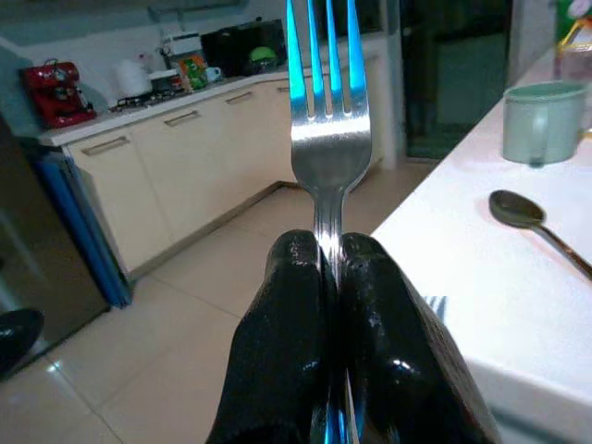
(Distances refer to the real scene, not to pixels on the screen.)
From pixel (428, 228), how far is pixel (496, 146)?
Best guess: 23.3 cm.
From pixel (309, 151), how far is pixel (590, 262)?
Best guess: 26.5 cm.
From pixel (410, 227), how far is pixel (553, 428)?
Best guess: 19.6 cm.
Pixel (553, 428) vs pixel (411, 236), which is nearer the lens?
It's pixel (553, 428).
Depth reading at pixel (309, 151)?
Roughly 11.9 cm.
